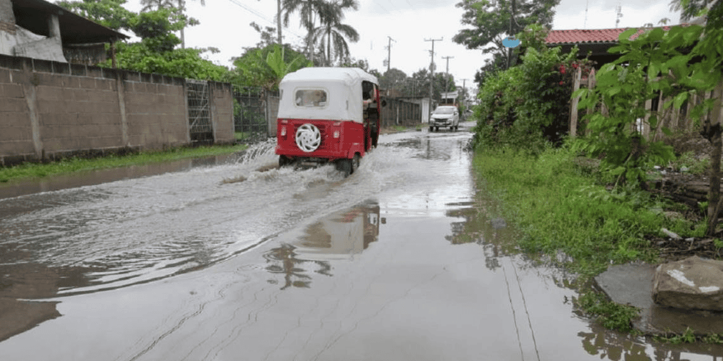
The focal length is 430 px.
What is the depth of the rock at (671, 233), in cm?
442.2
